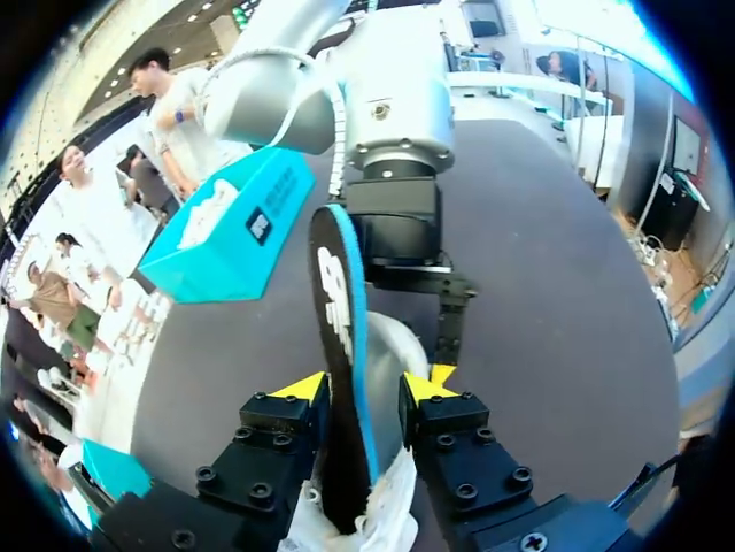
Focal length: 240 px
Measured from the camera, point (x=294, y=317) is 33.2 centimeters away.
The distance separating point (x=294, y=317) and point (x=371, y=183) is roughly 23.1 centimeters.
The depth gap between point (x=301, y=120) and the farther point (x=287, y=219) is 26.8 centimeters.
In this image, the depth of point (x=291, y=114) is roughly 18.6 centimeters.
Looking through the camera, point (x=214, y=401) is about 27.9 centimeters away.
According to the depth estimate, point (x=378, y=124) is 14.8 centimeters from the camera.
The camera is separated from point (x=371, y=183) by 16.6 centimeters.
